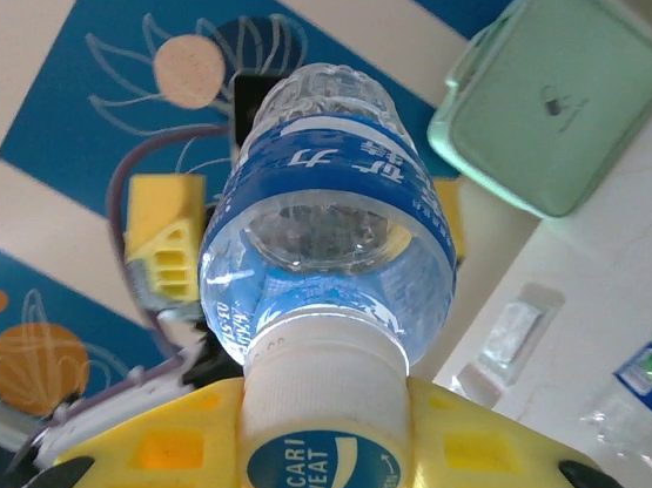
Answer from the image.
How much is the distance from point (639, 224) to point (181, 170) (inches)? 23.8
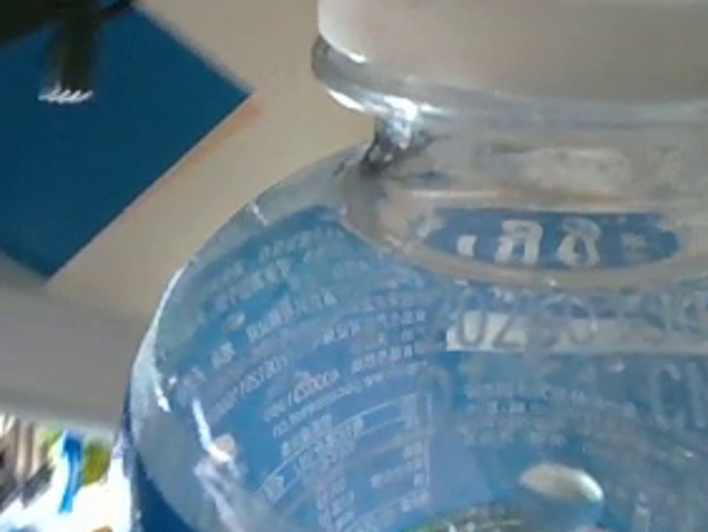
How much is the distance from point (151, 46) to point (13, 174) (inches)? 5.6
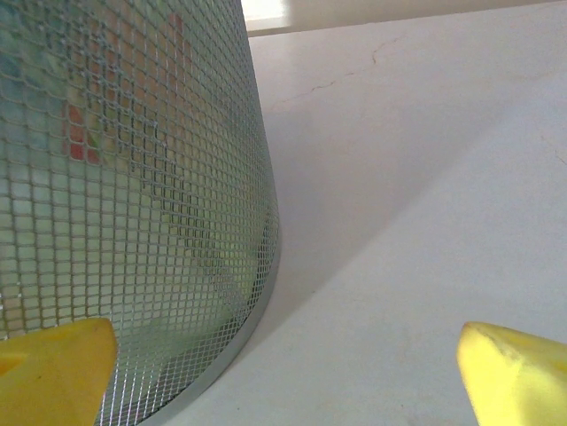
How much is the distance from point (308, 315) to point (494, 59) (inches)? 10.5
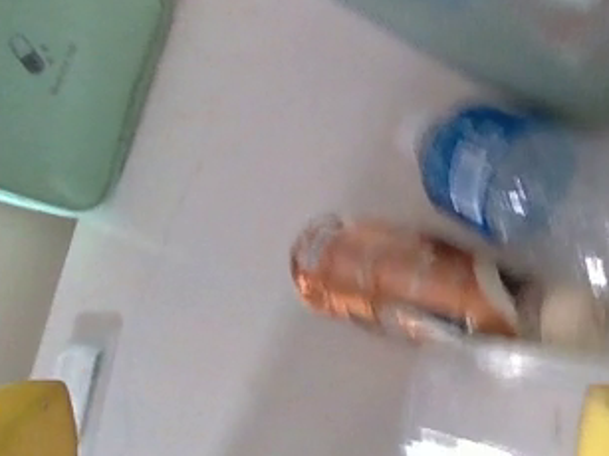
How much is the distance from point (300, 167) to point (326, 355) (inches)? 5.7
